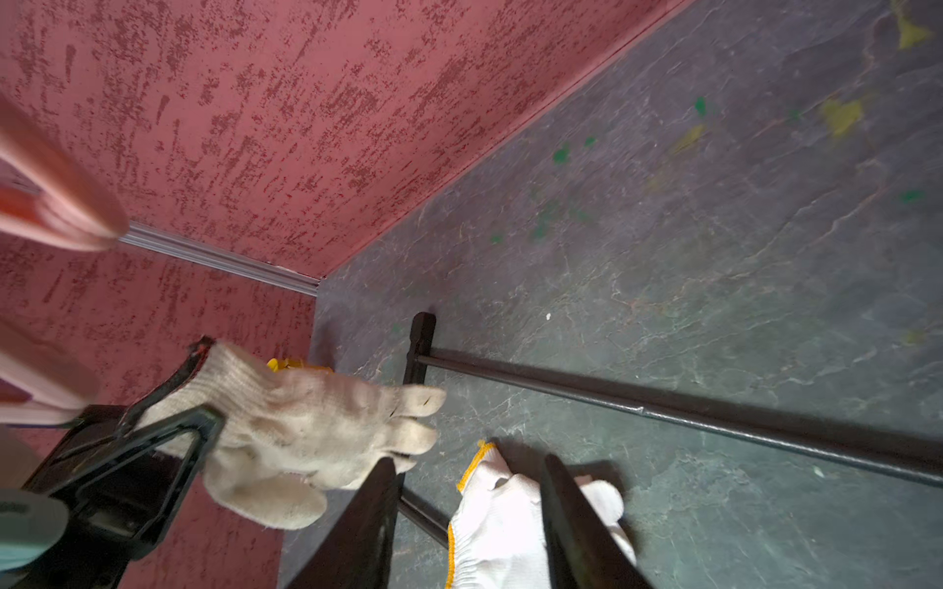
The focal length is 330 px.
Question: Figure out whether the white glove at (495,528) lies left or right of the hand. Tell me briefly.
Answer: For the white glove at (495,528), it's right.

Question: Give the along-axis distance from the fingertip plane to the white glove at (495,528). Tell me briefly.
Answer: Around 124 millimeters forward.

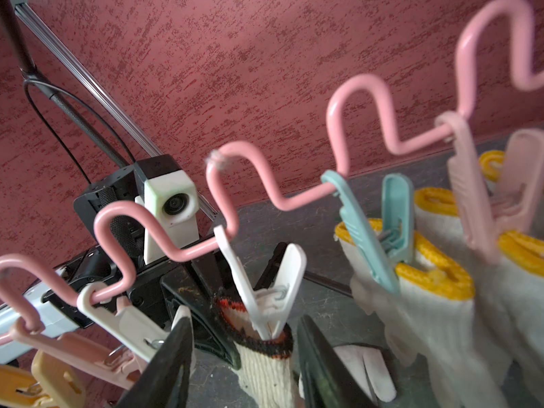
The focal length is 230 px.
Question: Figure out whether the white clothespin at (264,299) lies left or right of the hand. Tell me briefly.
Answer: For the white clothespin at (264,299), it's right.

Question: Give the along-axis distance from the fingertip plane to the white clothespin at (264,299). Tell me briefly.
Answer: Around 26 millimeters forward.

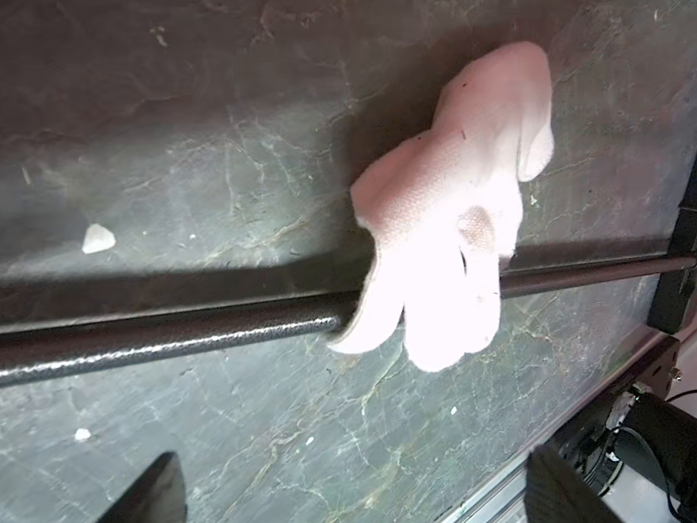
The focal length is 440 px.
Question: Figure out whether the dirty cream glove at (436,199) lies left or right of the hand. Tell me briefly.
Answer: For the dirty cream glove at (436,199), it's right.

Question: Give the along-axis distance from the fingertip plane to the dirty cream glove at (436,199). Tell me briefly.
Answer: Around 84 millimeters forward.

